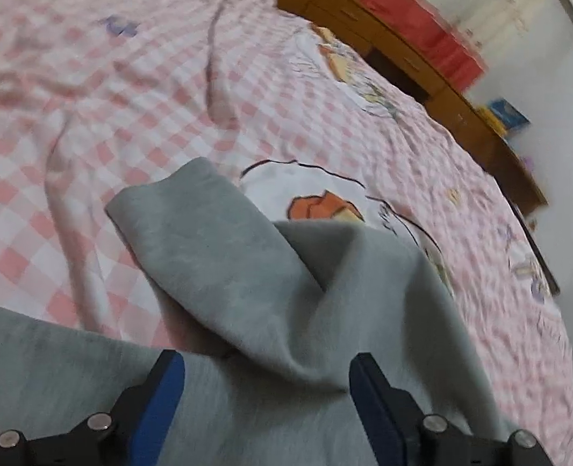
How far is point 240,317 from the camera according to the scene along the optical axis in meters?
0.157

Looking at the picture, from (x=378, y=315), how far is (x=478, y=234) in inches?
24.08

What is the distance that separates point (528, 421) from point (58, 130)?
2.206 feet

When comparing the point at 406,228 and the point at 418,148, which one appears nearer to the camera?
the point at 406,228

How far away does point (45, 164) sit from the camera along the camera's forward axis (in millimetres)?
176

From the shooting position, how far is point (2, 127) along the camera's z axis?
0.540ft

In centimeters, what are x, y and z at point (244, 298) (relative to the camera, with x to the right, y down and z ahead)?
(-2.2, 3.3, 16.6)

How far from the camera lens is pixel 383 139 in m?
0.577

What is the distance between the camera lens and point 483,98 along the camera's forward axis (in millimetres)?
2522

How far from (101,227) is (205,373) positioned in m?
0.107

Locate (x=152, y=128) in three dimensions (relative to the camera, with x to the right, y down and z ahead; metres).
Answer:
(-0.118, -0.096, 0.270)

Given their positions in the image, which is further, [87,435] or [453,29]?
[453,29]

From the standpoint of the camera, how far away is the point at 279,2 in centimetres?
171.9

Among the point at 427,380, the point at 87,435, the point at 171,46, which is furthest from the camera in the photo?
the point at 171,46

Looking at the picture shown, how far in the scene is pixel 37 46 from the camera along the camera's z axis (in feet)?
0.692

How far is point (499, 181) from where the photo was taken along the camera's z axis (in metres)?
2.052

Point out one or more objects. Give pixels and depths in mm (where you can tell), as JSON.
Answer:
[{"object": "pants", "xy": [72, 417]}, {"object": "bed", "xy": [10, 82], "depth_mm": 179}]

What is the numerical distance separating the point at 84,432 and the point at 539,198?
8.559 ft
